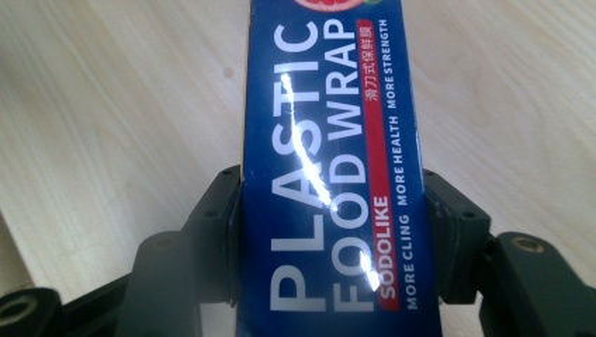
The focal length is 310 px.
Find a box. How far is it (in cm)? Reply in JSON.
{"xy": [336, 249], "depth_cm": 6.8}
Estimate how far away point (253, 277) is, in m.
0.068
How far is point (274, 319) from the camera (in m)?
0.066
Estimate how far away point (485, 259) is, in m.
0.066
